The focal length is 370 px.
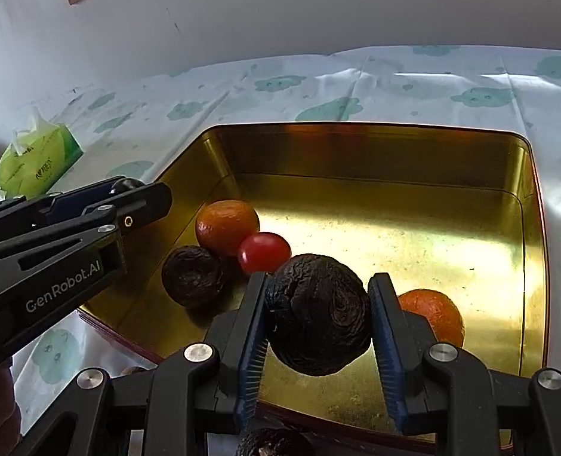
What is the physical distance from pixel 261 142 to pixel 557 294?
0.23 meters

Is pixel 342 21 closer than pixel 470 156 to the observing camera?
No

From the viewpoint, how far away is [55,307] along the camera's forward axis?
0.320 feet

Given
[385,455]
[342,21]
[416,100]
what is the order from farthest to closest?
[342,21] > [416,100] > [385,455]

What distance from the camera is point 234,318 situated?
0.10 meters

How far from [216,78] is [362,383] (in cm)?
45.7

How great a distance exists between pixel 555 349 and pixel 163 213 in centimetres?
21.1

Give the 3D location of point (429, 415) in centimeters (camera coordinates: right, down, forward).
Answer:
(3.0, 4.0, 6.5)

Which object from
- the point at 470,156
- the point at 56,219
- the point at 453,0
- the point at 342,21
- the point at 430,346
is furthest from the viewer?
the point at 342,21

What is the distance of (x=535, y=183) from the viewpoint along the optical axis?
149 mm

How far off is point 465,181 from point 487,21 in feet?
1.29

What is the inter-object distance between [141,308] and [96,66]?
2.889 feet

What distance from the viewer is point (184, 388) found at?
71 mm

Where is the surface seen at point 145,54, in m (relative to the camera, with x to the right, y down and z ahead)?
(-0.326, -0.393, 0.752)

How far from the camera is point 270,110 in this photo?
0.38 metres

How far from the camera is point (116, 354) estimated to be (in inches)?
8.40

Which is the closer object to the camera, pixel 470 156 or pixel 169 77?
pixel 470 156

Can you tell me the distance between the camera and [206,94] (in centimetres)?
46.3

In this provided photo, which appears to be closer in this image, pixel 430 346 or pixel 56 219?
pixel 430 346

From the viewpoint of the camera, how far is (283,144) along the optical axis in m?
0.27

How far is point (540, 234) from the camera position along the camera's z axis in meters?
0.14

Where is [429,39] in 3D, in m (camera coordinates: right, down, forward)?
(0.232, -0.295, 0.490)

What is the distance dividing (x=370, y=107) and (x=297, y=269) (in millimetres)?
271
